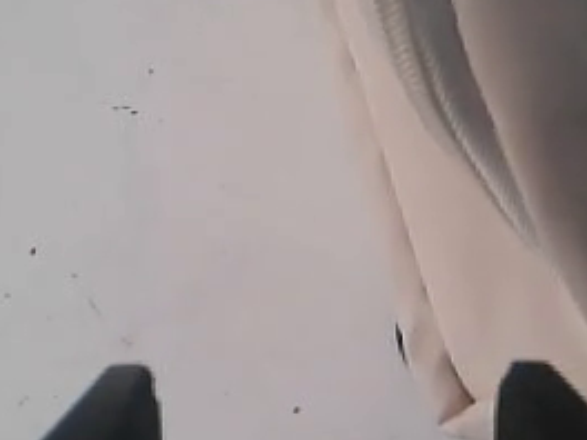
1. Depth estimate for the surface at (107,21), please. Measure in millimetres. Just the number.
388
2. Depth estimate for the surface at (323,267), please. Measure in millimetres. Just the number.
342
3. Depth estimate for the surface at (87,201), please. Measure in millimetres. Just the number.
365
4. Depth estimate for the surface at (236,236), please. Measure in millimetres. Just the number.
351
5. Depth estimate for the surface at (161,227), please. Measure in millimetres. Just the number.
357
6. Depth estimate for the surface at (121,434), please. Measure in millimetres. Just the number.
100
